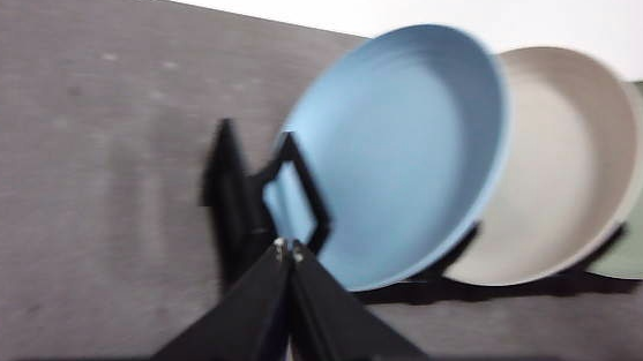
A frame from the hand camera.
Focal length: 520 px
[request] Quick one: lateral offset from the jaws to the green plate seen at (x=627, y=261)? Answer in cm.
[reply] right: 28.9 cm
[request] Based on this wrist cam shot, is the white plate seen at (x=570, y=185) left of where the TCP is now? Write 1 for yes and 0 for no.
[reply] 0
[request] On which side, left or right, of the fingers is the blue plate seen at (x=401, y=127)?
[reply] right
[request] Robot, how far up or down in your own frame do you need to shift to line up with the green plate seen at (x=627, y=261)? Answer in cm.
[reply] down: 17.2 cm
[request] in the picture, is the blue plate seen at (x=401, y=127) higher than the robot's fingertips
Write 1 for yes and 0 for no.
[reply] 1
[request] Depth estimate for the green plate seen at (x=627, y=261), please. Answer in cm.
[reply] 44.8 cm
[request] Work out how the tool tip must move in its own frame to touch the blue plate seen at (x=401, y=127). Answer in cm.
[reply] right: 8.4 cm, down: 4.8 cm, forward: 25.7 cm
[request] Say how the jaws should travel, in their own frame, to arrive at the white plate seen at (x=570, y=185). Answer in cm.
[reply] right: 20.5 cm, down: 8.5 cm, forward: 23.5 cm
